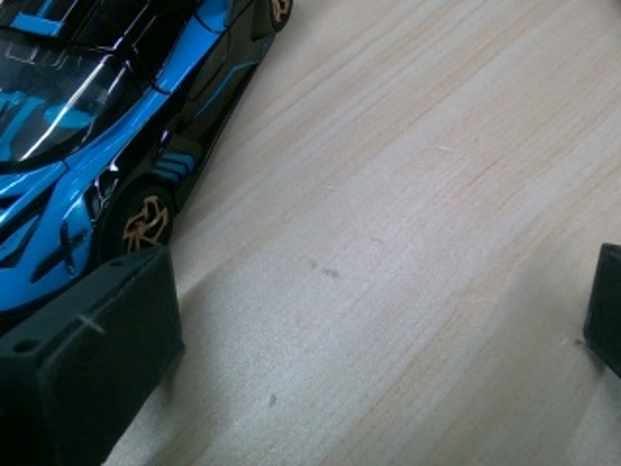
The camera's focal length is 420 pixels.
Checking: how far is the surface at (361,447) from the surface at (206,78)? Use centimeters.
I get 9.5 cm.

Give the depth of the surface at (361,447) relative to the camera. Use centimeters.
Somewhere near 8.7 cm.

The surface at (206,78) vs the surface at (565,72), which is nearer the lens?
The surface at (206,78), by the look of it.

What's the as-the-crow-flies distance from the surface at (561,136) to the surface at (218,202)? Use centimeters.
Roughly 10.2 cm.

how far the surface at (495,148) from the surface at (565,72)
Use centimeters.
I'd say 4.2 cm.

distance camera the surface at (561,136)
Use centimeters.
The surface at (561,136) sits about 12.0 cm away.

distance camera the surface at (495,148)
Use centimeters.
Its depth is about 11.9 cm.

